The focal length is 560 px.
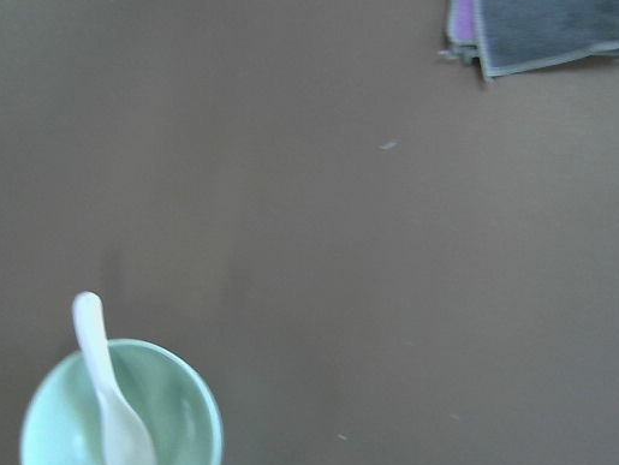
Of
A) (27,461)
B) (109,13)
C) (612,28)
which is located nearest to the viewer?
(27,461)

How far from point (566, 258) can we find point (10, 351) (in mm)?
418

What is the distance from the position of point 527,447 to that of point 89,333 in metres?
0.303

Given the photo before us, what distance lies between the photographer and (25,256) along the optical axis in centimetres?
43.8

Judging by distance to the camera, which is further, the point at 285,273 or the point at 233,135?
the point at 233,135

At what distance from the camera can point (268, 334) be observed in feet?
1.315

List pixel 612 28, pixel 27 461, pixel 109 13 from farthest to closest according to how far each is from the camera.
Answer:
pixel 109 13 > pixel 612 28 > pixel 27 461

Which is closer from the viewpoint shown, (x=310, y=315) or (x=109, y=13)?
(x=310, y=315)

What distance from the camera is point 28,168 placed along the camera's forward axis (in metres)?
0.453

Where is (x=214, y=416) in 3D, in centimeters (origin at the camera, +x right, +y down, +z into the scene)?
(-6.3, 12.3, 36.5)

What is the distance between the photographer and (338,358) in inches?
15.41

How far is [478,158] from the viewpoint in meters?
0.406

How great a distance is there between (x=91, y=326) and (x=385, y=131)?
254 mm

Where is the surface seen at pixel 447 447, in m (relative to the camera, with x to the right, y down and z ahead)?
(0.092, 0.144, 0.371)

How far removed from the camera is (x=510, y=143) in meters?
0.405

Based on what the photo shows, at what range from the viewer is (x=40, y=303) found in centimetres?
42.8

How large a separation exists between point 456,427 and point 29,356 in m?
0.321

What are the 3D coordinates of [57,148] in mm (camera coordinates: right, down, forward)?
(-208, -70, 453)

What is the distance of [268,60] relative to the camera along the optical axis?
44.3cm

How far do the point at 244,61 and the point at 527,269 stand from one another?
26.5 centimetres

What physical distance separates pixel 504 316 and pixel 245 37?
0.290 meters

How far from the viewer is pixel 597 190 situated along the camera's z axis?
39.1cm

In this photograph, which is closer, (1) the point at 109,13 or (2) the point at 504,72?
(2) the point at 504,72
